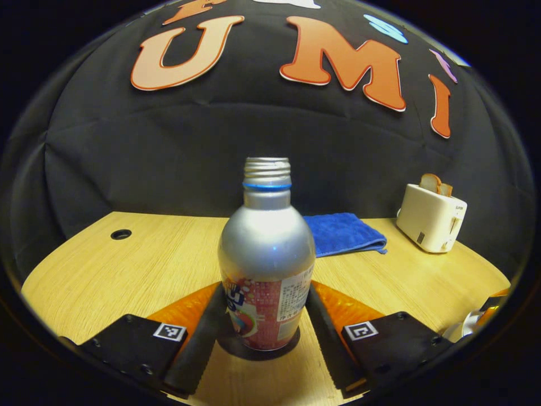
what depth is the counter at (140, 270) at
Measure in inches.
Roughly 7.7 inches
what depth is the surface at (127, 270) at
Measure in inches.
Roughly 7.4 inches
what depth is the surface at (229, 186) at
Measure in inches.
Roughly 14.6 inches
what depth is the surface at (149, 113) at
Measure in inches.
Roughly 10.5 inches
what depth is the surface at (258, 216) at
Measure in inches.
Roughly 3.6 inches
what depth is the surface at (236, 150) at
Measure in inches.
Roughly 13.2 inches
